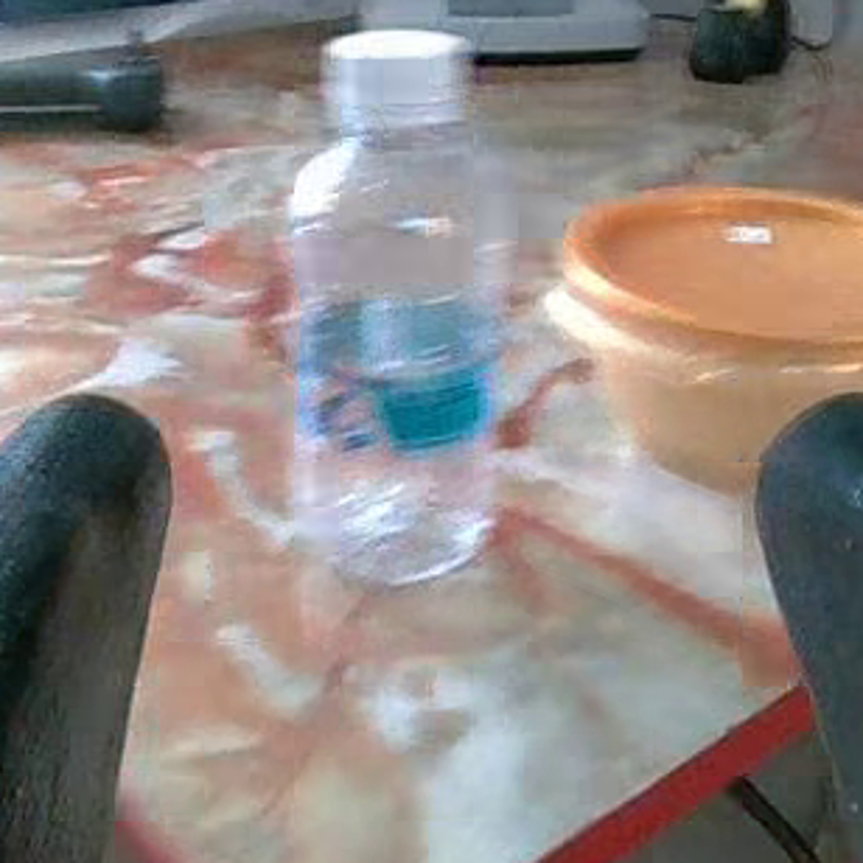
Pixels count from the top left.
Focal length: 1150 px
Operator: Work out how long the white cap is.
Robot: 3.4 cm
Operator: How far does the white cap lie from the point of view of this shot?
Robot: 25.6 cm
